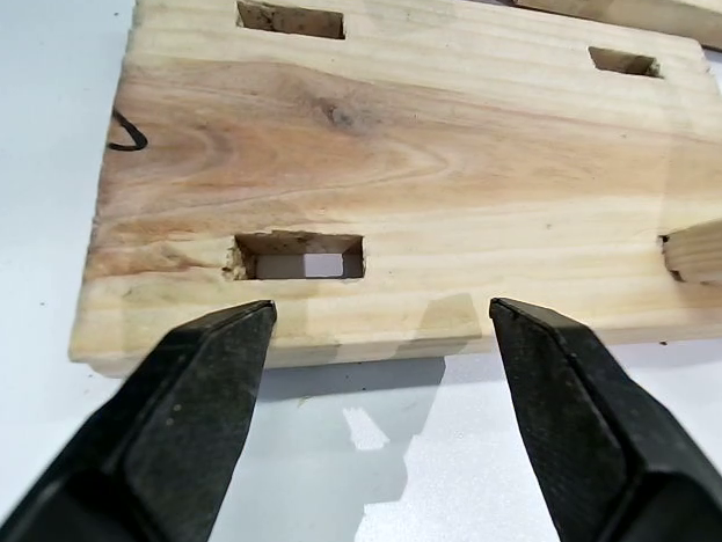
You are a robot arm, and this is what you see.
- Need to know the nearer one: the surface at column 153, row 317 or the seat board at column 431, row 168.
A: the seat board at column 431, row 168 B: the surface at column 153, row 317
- B
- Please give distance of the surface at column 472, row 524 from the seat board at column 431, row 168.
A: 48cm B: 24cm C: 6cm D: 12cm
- D
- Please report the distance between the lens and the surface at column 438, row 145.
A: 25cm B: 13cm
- B
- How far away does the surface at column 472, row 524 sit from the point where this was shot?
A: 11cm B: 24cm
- A
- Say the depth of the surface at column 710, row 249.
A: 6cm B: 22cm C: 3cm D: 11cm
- D
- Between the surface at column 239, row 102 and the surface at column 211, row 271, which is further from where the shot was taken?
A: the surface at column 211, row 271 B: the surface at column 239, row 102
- B
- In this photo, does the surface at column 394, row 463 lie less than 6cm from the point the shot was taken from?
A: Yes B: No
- B
